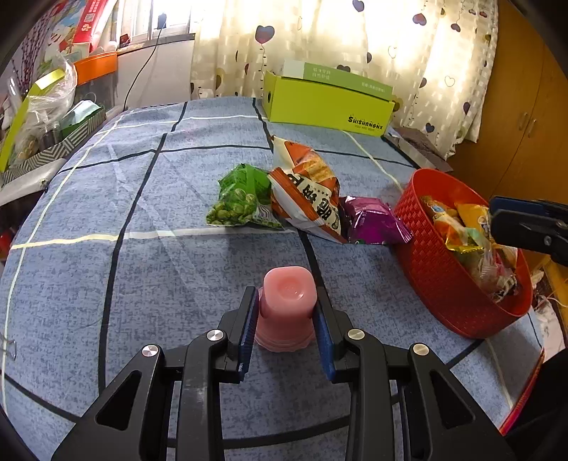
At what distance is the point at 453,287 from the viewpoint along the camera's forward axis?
0.12 meters

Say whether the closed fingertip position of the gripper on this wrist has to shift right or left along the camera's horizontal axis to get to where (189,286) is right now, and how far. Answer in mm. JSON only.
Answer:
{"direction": "left", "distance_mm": 64}

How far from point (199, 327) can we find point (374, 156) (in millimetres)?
360

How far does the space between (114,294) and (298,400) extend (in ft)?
0.47

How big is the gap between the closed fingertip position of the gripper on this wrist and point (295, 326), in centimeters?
3.2

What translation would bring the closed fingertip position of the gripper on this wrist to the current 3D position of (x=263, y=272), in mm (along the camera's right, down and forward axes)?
(-13, -10, 27)

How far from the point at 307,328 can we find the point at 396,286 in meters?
0.10

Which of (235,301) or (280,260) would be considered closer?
(235,301)

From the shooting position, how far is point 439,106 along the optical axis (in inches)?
24.58

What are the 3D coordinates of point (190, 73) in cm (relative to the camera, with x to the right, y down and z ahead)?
(-29.1, -52.0, 49.8)

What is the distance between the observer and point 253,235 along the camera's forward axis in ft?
0.59

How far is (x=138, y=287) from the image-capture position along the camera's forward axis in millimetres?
131

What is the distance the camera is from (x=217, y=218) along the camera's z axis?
157 mm

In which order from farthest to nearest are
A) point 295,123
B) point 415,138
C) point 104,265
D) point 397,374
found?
1. point 415,138
2. point 295,123
3. point 104,265
4. point 397,374

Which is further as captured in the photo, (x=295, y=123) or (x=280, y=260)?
(x=295, y=123)

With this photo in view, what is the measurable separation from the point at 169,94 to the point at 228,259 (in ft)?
2.37

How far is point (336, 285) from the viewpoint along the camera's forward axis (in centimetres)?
16.0

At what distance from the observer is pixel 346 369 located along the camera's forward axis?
0.208ft

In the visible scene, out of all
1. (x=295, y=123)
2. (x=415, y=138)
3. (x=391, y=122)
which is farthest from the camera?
(x=391, y=122)

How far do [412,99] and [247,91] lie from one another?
0.64m

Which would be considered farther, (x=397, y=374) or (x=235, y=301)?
(x=235, y=301)

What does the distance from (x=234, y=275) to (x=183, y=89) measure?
71.9cm

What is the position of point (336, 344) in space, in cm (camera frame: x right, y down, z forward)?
(1.9, 3.8, 7.0)

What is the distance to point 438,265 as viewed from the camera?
0.450 ft

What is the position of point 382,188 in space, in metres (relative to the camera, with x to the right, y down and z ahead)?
(0.134, -0.067, 0.266)

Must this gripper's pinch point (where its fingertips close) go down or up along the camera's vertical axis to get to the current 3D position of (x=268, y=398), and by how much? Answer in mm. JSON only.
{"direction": "down", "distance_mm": 57}

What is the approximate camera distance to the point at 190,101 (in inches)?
16.15
